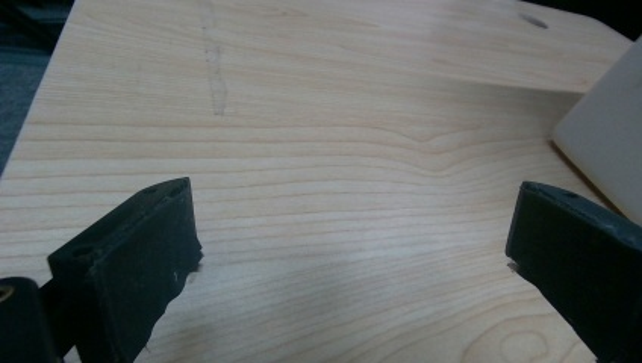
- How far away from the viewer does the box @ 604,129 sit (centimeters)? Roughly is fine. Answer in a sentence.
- In camera coordinates, the box @ 604,129 has a depth of 21 cm.
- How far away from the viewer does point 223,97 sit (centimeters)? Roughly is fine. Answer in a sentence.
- In camera coordinates, point 223,97 has a depth of 19 cm.
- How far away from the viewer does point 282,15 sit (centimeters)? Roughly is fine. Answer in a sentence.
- In camera coordinates, point 282,15 has a depth of 28 cm.
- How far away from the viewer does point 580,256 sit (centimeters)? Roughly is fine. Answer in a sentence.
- In camera coordinates, point 580,256 has a depth of 7 cm.
